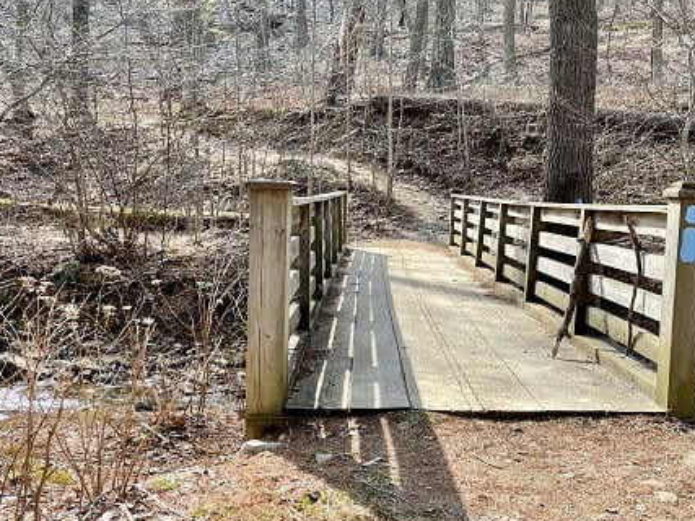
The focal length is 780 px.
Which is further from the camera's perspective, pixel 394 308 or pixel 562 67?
pixel 562 67

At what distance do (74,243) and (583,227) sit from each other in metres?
6.78

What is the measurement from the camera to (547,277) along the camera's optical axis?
24.0 feet

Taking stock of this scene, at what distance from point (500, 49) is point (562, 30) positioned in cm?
1804

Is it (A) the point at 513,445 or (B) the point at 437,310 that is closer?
(A) the point at 513,445

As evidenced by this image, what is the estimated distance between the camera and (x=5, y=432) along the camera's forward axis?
191 inches

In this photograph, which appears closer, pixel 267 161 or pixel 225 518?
pixel 225 518

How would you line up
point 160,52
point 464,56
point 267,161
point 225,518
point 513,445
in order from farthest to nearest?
1. point 464,56
2. point 267,161
3. point 160,52
4. point 513,445
5. point 225,518

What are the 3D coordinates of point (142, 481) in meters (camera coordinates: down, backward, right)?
(0.97, -3.55, -0.89)

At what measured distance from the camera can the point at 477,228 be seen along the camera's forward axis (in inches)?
408

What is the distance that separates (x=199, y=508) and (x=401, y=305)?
14.3ft

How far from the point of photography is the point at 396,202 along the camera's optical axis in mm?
16968

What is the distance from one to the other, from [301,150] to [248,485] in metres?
15.7

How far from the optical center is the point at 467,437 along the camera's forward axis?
12.4 feet

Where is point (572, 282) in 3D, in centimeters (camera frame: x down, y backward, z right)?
(17, -571, 170)

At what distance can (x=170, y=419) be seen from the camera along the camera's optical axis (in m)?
5.20

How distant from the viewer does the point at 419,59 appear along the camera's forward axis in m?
20.6

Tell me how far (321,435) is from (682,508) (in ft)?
5.68

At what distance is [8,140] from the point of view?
15.0 m

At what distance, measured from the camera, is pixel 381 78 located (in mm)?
22712

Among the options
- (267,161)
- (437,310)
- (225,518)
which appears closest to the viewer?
(225,518)

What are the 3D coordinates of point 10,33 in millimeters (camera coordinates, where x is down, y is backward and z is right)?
(-2865, -10460, -4204)

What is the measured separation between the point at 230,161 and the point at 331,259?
7557mm
